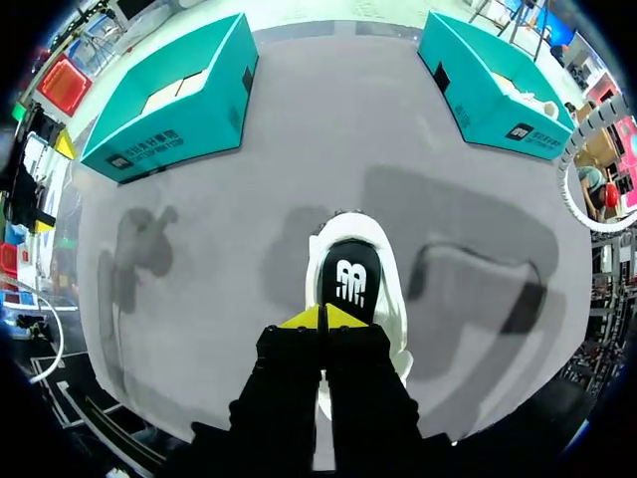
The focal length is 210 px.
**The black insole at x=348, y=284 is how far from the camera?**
7.8 in

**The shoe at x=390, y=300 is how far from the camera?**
7.0 in

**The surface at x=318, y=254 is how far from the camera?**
7.3 in

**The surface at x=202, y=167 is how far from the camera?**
12.2 in

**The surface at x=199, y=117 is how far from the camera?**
8.7 in

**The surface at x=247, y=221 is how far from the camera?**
11.4 in

